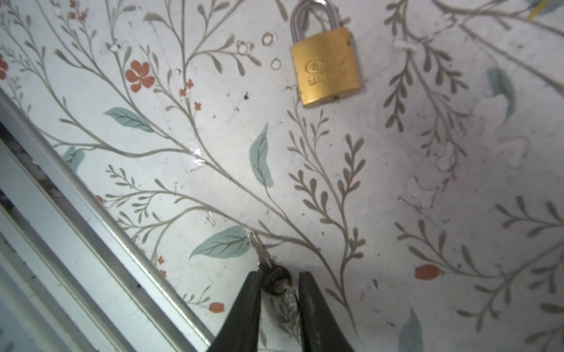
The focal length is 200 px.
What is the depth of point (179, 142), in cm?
10.2
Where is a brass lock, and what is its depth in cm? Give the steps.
Location: (322, 54)
Endpoints: (292, 56), (350, 44)
Size in the image = sqrt((350 - 292)^2 + (56 - 44)^2) = 59 px
Physical size: about 2.4 cm
Distance = focal length * physical size / size in the image = 200 * 2.4 / 59 = 8.1 cm
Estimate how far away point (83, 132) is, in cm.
11.0
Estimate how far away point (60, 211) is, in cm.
11.4
